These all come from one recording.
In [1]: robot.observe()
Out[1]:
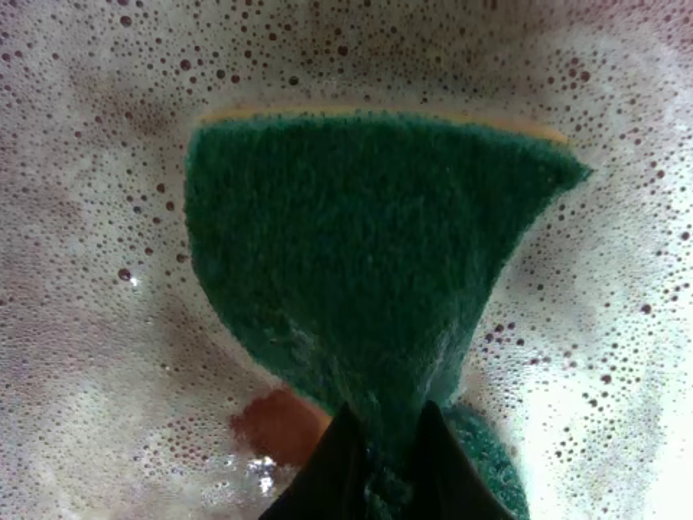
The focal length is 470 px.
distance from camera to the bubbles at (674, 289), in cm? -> 9.7 centimeters
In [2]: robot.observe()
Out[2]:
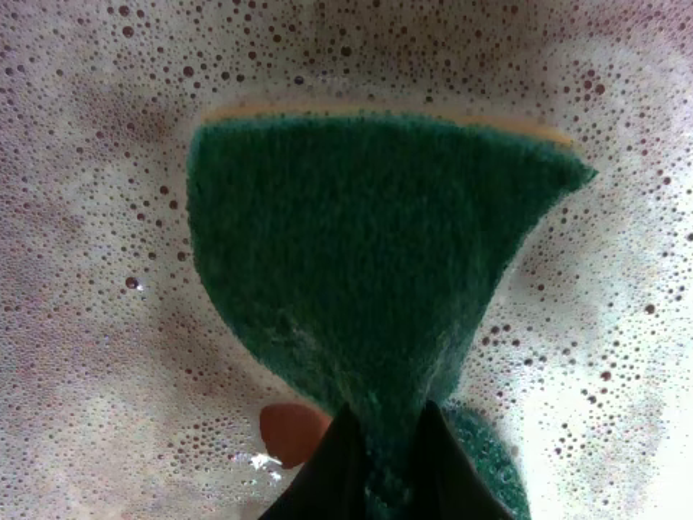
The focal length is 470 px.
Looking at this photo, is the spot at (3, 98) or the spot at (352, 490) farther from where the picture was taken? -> The spot at (3, 98)
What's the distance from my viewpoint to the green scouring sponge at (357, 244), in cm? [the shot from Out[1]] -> 7.8 centimeters
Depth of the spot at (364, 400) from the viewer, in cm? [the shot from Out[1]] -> 7.9 centimeters
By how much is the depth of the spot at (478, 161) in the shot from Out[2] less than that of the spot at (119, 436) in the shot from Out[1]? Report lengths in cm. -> 2.6 centimeters
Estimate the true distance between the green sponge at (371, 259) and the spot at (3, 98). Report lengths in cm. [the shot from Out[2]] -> 7.3 centimeters
